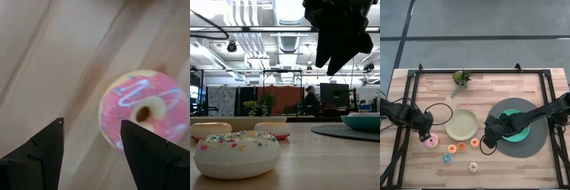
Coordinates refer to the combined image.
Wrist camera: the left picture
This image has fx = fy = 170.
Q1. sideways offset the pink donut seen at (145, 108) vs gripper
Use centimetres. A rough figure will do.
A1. For the pink donut seen at (145, 108): 5 centimetres right.

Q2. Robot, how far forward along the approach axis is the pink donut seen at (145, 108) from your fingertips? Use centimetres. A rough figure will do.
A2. About 5 centimetres, forward only.

